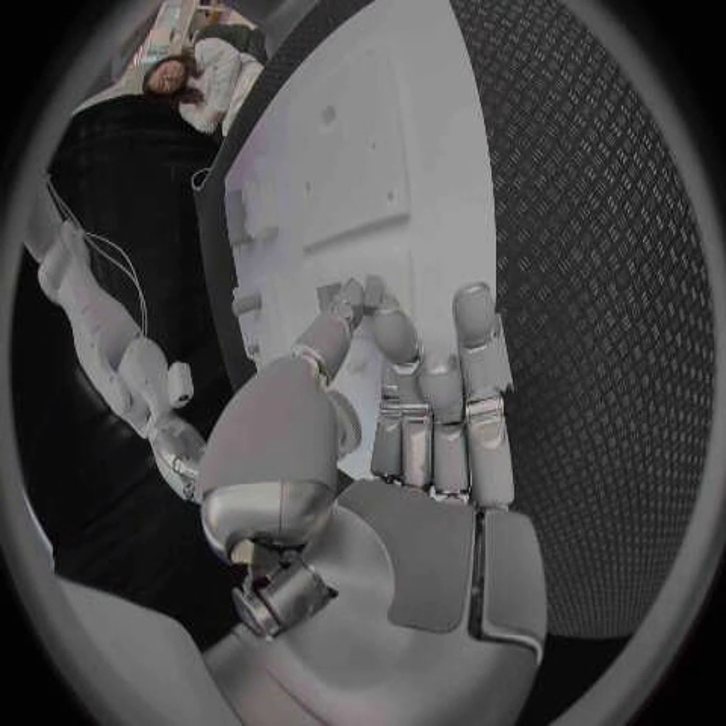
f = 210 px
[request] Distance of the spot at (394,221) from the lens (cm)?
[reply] 12.3
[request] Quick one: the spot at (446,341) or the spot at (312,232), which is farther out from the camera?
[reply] spot at (312,232)
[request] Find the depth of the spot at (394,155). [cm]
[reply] 10.0
